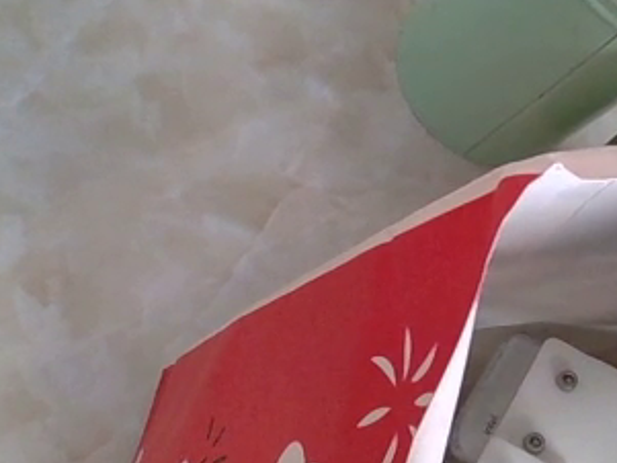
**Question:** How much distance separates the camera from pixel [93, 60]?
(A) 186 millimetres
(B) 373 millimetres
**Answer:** B

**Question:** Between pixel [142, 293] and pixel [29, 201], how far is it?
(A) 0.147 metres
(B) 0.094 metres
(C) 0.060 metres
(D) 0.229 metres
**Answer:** C

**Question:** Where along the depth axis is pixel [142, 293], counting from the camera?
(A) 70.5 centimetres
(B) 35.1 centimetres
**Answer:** B

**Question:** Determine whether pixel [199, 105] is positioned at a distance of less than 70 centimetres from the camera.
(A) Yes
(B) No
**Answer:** A

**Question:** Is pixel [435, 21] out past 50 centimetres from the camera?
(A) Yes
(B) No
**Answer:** B

